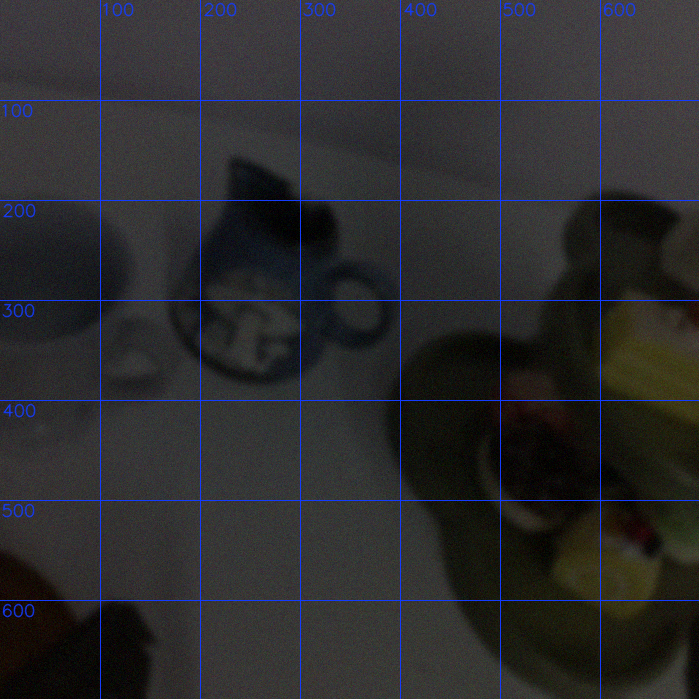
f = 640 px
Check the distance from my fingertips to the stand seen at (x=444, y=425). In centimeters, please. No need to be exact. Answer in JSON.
{"answer_cm": 28}

